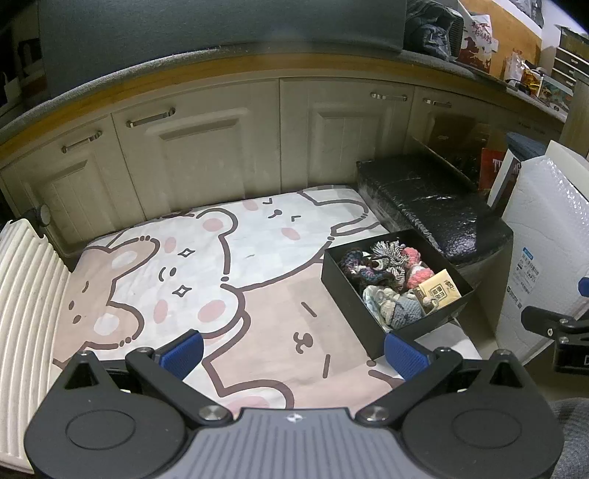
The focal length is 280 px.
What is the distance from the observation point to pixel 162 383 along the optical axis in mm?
72

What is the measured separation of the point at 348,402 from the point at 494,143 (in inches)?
37.33

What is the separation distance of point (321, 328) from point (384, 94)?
550mm

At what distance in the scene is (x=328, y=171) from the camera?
670 millimetres

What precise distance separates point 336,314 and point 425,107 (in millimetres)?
599

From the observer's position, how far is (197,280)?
1.571 feet

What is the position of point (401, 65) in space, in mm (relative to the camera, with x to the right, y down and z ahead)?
(242, -452, 452)

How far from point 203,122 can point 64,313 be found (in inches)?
19.73

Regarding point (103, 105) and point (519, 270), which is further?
point (519, 270)

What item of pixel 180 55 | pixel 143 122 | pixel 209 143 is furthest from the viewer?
pixel 209 143

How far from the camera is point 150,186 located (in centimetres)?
54.9

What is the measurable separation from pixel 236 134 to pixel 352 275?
1.270ft

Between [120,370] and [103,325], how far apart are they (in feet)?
1.430

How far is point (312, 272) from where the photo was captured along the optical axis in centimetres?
49.4

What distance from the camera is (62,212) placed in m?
0.489

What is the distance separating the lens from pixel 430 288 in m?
0.374

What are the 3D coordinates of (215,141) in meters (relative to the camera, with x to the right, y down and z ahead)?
(-0.166, -0.272, 0.528)

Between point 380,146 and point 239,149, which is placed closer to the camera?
point 239,149

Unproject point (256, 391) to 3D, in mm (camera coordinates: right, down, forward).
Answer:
(-48, 163, 338)

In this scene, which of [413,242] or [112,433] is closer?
[112,433]

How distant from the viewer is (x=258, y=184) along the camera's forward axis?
0.641 metres

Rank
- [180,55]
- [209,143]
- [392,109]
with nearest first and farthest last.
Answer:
[180,55] < [209,143] < [392,109]

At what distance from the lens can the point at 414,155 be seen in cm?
65.7
